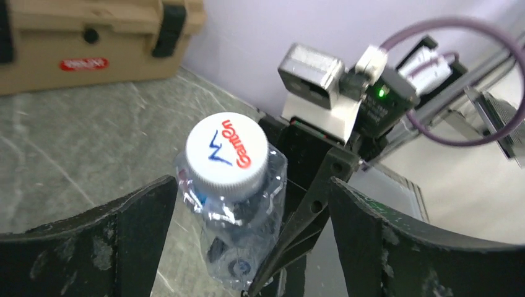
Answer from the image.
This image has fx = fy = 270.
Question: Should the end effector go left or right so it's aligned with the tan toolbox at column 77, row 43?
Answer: Confirmed: left.

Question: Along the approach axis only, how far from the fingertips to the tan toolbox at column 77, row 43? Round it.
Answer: 32 cm more.

